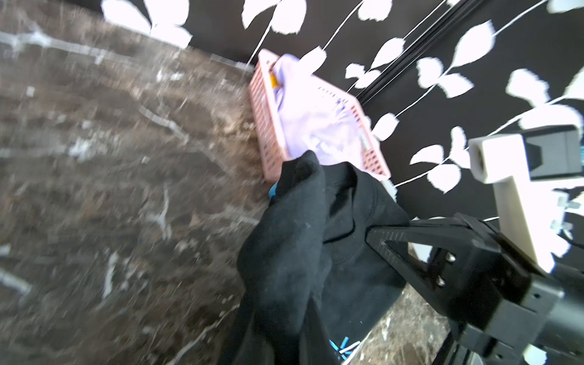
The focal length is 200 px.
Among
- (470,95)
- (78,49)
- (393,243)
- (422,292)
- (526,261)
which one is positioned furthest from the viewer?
(470,95)

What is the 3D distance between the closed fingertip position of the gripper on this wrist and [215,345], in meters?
0.215

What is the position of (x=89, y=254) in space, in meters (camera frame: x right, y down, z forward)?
(-0.206, 0.076, 0.213)

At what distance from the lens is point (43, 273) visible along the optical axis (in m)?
0.190

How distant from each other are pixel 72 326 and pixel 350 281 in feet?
0.856

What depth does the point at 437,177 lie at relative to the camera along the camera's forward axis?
621 mm

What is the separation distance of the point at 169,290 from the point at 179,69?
0.354 meters

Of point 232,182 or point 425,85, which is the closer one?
point 232,182

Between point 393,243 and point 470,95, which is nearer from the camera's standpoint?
point 393,243

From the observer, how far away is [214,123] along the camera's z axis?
0.380m

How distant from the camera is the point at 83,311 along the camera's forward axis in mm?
194

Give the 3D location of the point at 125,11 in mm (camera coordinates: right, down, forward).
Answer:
(-287, -276, 362)

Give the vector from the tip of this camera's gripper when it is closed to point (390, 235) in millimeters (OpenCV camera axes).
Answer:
(95, 0, 92)

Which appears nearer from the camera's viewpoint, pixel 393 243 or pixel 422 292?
pixel 422 292

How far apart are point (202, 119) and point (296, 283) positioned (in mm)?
356

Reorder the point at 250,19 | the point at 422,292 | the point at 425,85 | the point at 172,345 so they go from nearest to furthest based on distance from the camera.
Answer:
the point at 422,292 < the point at 172,345 < the point at 250,19 < the point at 425,85

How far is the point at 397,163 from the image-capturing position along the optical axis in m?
0.702

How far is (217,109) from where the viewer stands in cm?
40.0

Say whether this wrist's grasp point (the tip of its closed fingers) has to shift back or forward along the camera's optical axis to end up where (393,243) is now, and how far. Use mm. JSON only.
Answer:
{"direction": "forward", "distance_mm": 99}

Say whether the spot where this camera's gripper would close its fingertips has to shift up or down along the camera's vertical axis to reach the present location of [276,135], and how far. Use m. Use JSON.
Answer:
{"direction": "up", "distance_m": 0.116}

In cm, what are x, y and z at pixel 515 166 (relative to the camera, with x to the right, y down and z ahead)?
(15.4, -0.7, 13.7)

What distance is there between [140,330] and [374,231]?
25.5cm

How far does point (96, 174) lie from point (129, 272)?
0.386 ft

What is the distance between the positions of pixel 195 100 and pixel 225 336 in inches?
13.86

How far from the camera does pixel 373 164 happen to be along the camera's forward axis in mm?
532

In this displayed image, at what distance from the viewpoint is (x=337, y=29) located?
0.518m

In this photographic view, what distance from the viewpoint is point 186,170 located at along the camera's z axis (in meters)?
0.312
